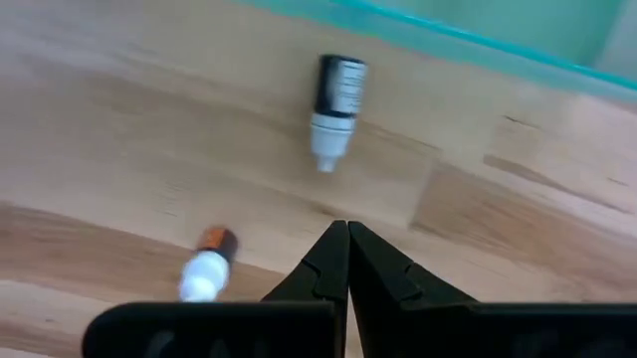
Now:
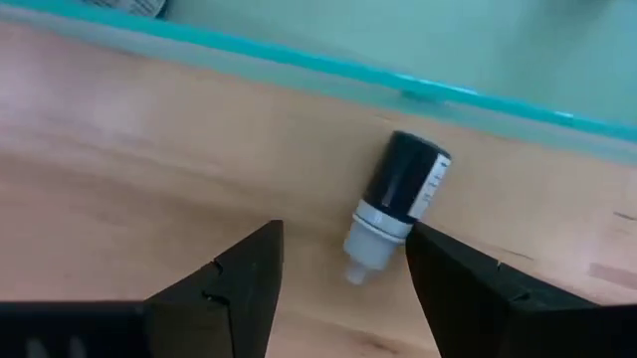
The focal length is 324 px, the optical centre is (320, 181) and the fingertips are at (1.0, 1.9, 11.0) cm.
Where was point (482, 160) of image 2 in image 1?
[399, 70]
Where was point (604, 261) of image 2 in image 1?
[496, 153]
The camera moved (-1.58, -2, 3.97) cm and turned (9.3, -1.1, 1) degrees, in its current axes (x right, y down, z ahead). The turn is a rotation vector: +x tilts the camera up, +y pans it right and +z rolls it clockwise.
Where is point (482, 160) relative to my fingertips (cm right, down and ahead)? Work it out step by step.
Match in image 1: (399, 70)
Lens distortion: small
Corrected for the turn = (399, 70) rotated by (-9.3, 1.1, -1) degrees = (401, 124)
Disparity in x = 401 - 482 = -81 px
Pixels from centre = 401 - 320 = 81 px
Depth = (focal length · move right - pixels from centre · move ahead) / disparity = (324 · (-1.58) - 81 · 3.97) / (-81) = (-511.92 - 321.57) / (-81) = -833.49 / (-81) = 10.3 cm
Right of the camera = (x - centre x) · depth / focal length = (482 - 320) · 10.3 / 324 = 5.2 cm
Down from the camera = (y - centre y) · depth / focal length = (160 - 181) · 10.3 / 324 = -0.7 cm
Offset = (right, down, depth) - fingertips = (5.2, -0.7, 10.3) - (1.0, 1.9, 11.0) = (4.2, -2.6, -0.7) cm
Would the fingertips close on that exact spot? no
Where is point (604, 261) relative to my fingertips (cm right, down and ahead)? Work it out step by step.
Match in image 1: (496, 153)
Lens distortion: small
Corrected for the turn = (496, 153) rotated by (-9.3, 1.1, -1) degrees = (504, 203)
Disparity in x = 504 - 604 = -100 px
Pixels from centre = 504 - 320 = 184 px
Depth = (focal length · move right - pixels from centre · move ahead) / disparity = (324 · (-1.58) - 184 · 3.97) / (-100) = (-511.92 - 730.48) / (-100) = -1242.4 / (-100) = 12.4 cm
Right of the camera = (x - centre x) · depth / focal length = (604 - 320) · 12.4 / 324 = 10.9 cm
Down from the camera = (y - centre y) · depth / focal length = (261 - 181) · 12.4 / 324 = 3.1 cm
Offset = (right, down, depth) - fingertips = (10.9, 3.1, 12.4) - (1.0, 1.9, 11.0) = (9.9, 1.2, 1.4) cm
Would the fingertips close on that exact spot? no
